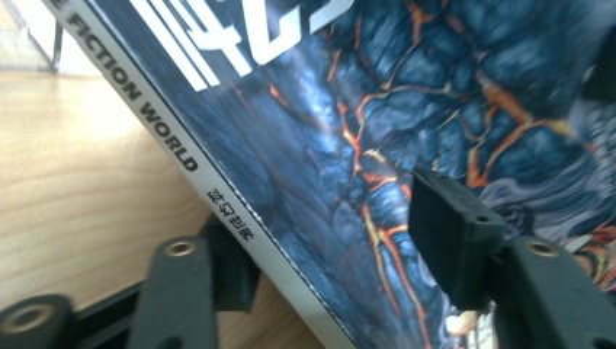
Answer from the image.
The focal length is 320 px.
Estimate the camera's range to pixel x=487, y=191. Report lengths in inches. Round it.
Maybe 5 in.
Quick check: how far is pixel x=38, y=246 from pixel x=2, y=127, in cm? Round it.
I get 7 cm.
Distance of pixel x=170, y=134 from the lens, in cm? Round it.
It's roughly 6 cm from the lens.
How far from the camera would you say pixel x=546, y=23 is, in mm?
Depth: 107 mm.
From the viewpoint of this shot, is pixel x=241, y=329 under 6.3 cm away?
no
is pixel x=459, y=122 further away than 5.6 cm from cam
yes
